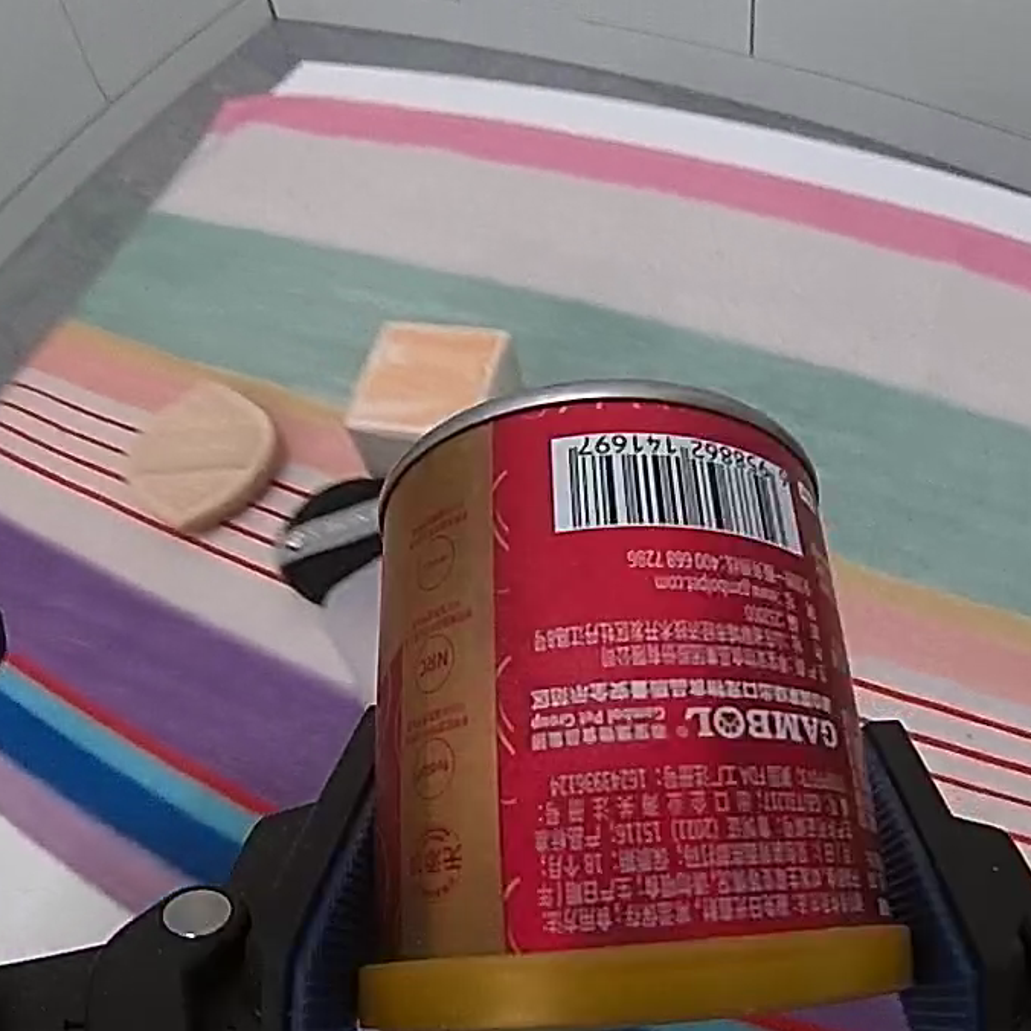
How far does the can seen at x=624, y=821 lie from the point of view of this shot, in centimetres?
I'd say 7.6 cm.
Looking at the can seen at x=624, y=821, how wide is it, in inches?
Around 1.9 in, I'd say.
